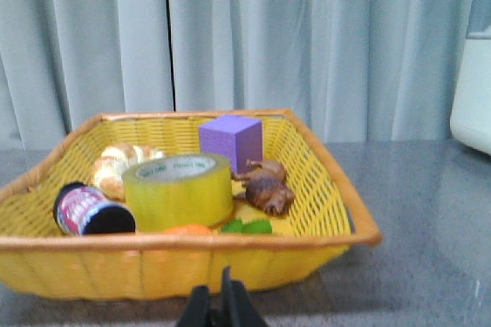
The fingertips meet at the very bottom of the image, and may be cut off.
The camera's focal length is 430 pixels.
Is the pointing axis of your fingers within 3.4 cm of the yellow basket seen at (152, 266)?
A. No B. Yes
A
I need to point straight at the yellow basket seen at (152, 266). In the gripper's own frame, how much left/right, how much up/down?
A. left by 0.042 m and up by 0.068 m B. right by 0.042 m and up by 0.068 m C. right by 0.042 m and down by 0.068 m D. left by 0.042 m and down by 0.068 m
D
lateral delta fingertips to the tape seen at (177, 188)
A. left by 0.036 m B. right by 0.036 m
A
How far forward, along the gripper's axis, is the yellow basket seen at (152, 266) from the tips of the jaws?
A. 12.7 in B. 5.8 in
B
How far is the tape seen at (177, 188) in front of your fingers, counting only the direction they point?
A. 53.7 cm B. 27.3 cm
B
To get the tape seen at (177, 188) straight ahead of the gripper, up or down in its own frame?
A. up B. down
B
